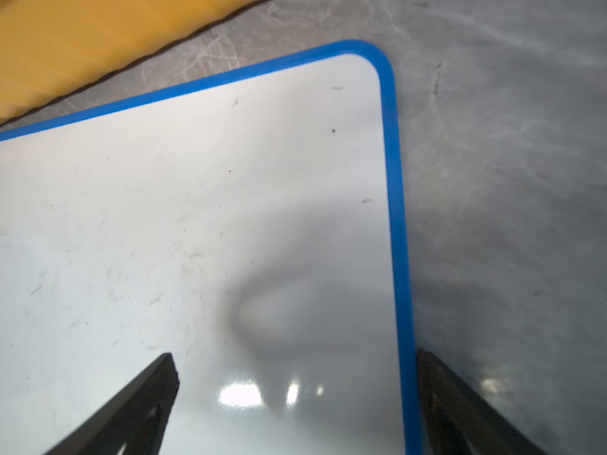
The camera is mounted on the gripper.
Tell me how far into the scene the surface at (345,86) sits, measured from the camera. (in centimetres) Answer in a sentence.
In this image, the depth of the surface at (345,86) is roughly 11.5 cm.
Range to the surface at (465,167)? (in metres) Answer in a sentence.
The surface at (465,167) lies at roughly 0.102 m from the camera.
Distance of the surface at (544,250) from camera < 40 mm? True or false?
false
